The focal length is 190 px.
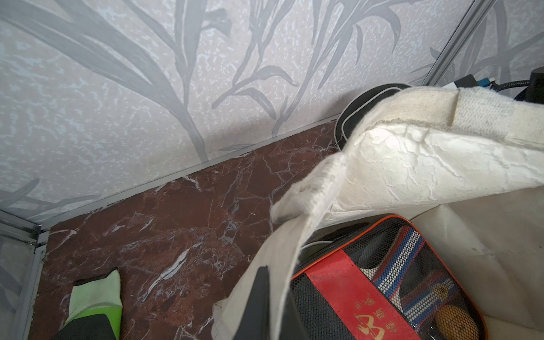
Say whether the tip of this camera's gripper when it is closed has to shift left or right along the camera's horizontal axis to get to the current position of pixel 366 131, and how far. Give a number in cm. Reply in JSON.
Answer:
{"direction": "right", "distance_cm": 8.2}

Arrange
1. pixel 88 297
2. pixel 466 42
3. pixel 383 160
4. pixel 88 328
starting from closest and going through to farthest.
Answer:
pixel 383 160
pixel 88 328
pixel 88 297
pixel 466 42

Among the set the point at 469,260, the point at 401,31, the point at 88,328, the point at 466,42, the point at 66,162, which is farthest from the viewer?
the point at 466,42

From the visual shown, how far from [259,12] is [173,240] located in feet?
1.39

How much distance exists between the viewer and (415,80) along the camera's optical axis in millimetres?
670

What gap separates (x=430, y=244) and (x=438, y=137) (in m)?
0.21

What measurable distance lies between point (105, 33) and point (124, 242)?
338 millimetres

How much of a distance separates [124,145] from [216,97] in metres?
0.21

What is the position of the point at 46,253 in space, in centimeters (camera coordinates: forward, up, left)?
(36.7, -15.3, 43.4)

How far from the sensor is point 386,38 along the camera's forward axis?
488 mm

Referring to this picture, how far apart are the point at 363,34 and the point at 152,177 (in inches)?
23.69

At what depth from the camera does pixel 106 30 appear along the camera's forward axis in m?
0.26

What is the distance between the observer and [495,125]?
0.457 feet

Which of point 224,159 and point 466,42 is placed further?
point 466,42

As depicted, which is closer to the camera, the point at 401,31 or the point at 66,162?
the point at 66,162

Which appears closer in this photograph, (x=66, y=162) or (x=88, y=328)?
(x=88, y=328)

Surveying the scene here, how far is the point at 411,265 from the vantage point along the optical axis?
0.865 feet

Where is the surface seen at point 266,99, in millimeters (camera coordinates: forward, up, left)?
(458, 157, 11)

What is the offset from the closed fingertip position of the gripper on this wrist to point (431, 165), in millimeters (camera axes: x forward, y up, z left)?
(74, 54, -143)

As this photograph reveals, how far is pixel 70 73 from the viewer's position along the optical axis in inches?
10.87

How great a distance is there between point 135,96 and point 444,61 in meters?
0.88

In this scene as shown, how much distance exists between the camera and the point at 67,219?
0.41m

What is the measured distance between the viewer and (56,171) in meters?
0.36

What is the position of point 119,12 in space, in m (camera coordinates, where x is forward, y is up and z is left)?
(0.255, 0.197, 0.203)

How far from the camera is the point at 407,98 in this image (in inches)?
5.81

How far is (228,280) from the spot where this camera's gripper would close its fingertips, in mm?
286

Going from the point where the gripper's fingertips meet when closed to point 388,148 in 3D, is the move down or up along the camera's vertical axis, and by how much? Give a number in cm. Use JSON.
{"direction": "up", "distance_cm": 6.8}
